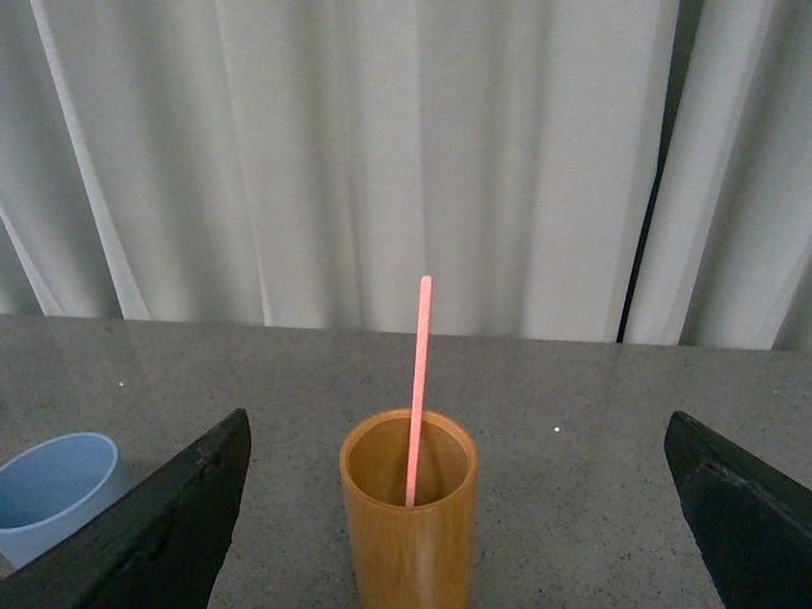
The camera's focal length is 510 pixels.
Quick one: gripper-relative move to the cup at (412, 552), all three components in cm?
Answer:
The move is 0 centimeters left, 18 centimeters down and 10 centimeters forward.
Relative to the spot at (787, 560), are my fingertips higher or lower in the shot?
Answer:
In the shot, the fingertips appear higher than the spot at (787, 560).
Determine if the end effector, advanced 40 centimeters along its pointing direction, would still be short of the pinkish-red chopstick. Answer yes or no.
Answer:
No.
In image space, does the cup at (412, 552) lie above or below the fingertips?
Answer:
The cup at (412, 552) appears below the fingertips in the photo.
